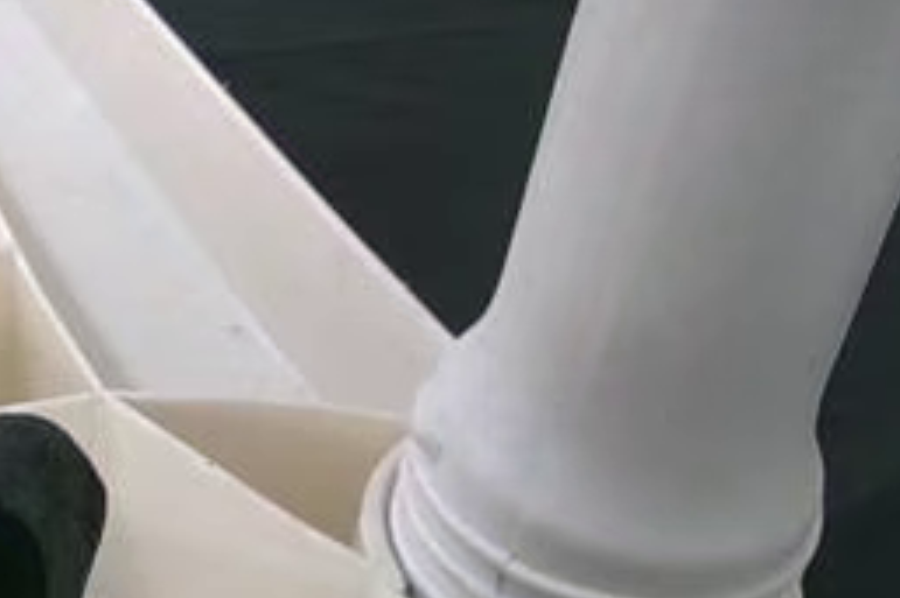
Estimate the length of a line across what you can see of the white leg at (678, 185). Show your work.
True size ≈ 3.7 cm
Opposite edges: (542, 141), (875, 249)
Size in pixels = √((875 − 542)² + (249 − 141)²) = 350 px
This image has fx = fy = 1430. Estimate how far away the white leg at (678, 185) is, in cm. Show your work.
Depth = focal length × true size / size in pixels = 1430 × 3.7 / 350 = 15.1 cm
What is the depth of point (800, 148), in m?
0.139
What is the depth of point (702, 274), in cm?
14.7
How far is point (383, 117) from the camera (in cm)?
36.8
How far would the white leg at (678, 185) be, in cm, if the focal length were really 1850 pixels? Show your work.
Depth = focal length × true size / size in pixels = 1850 × 3.7 / 350 = 19.6 cm
